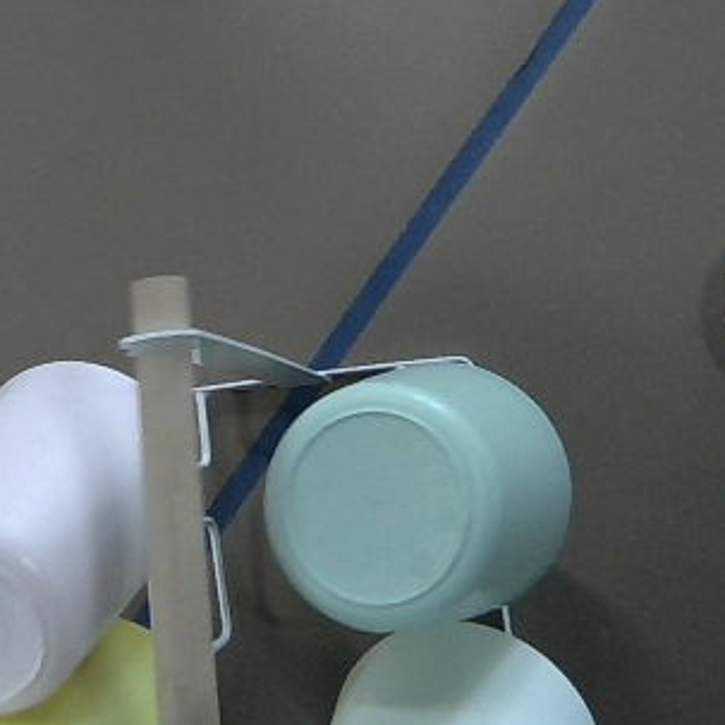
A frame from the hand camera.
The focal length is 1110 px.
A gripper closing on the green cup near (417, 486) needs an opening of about 7.9 cm.
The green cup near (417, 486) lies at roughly 25.7 cm from the camera.
